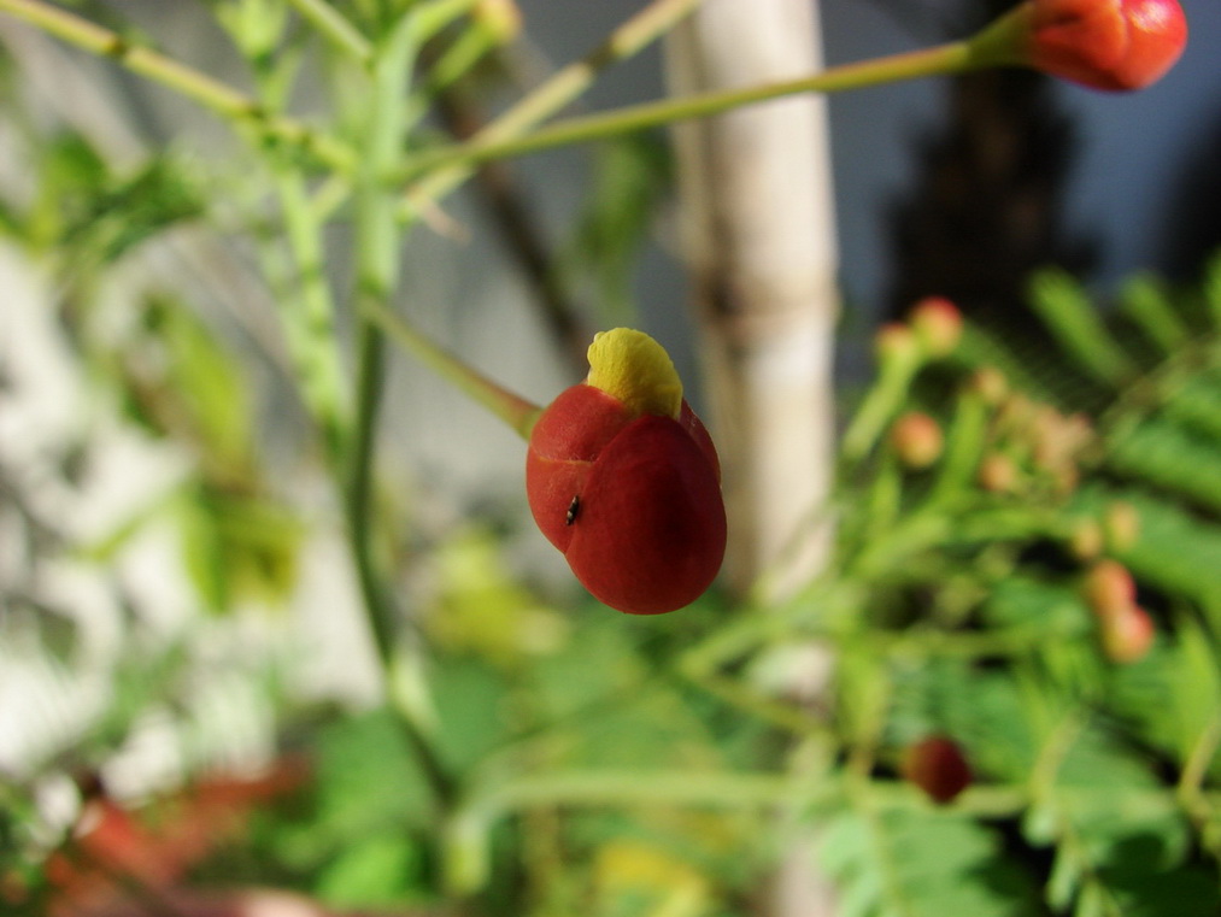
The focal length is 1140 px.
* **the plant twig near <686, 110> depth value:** 0.07 m
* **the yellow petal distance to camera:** 0.05 m
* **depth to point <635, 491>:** 0.05 m
